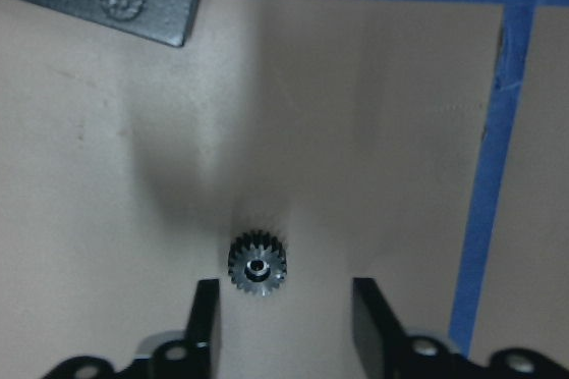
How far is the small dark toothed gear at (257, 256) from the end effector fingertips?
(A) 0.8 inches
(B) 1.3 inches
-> A
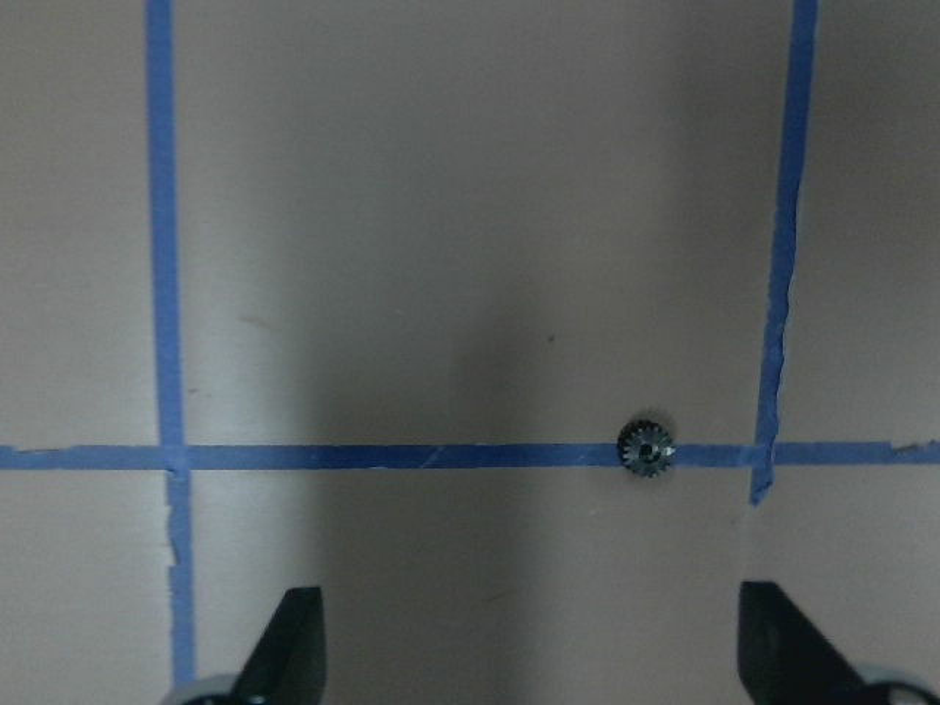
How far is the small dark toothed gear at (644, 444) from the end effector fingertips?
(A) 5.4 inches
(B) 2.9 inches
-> A
